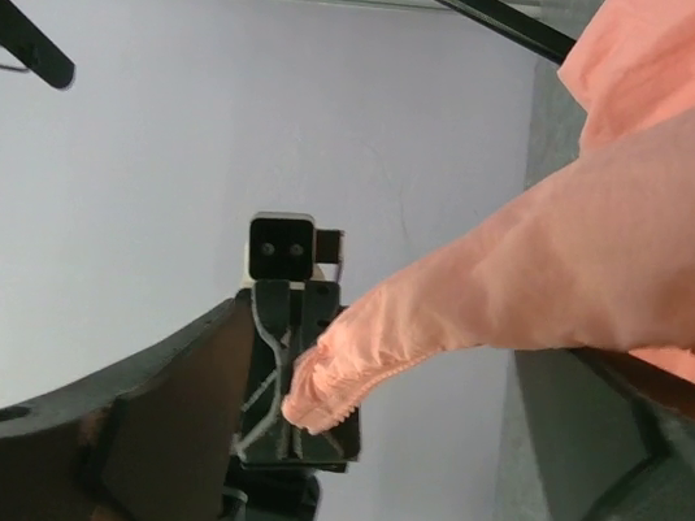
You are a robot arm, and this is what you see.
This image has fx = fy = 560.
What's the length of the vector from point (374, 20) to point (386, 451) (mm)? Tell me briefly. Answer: From point (374, 20) to point (386, 451) it is 594 mm.
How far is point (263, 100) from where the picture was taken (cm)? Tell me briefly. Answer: The camera is separated from point (263, 100) by 79 cm.
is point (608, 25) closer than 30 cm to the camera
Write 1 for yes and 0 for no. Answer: 1
